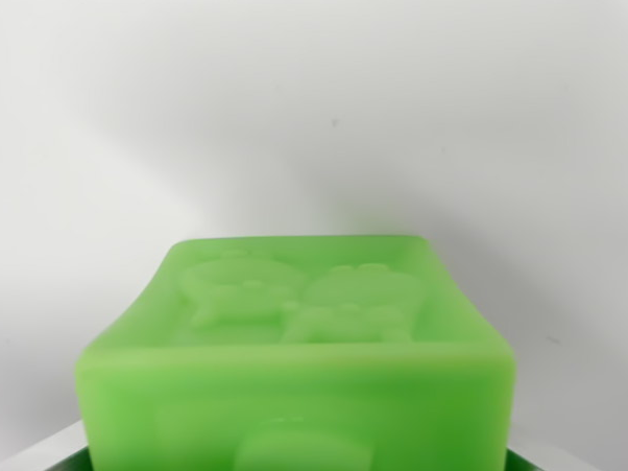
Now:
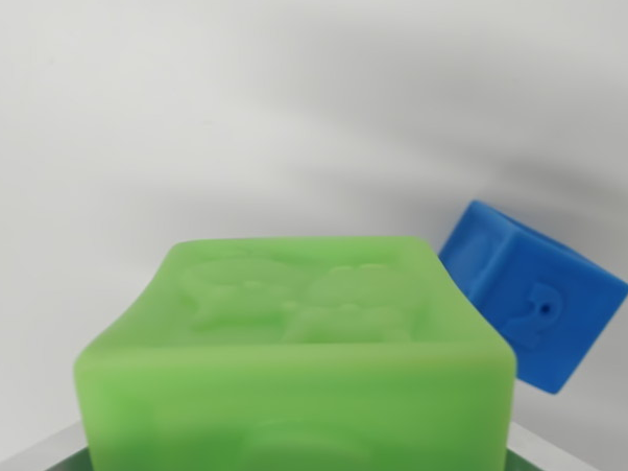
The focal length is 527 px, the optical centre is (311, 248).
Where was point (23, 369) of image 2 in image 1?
out of view
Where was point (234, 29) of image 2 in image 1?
out of view
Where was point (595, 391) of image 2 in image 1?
out of view
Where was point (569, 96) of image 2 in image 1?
out of view
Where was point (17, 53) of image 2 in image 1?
[283, 84]
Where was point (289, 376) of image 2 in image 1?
moved
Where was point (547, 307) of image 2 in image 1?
out of view
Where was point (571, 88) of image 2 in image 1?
out of view
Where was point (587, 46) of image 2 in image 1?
out of view
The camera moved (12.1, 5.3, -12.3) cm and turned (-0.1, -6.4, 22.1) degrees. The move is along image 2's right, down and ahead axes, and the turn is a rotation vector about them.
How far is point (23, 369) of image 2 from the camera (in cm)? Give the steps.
Match in image 1: out of view, so can't triangulate
Estimated depth ≈ 27.2 cm
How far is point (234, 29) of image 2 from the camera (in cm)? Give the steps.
Match in image 1: out of view, so can't triangulate
Estimated depth ≈ 22.6 cm
